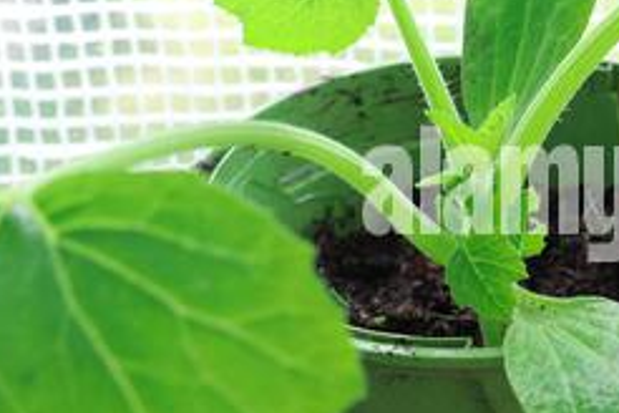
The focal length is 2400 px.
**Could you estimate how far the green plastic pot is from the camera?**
About 515 mm

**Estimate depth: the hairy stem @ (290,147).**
About 500 mm

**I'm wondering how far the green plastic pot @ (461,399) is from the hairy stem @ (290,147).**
About 66 mm

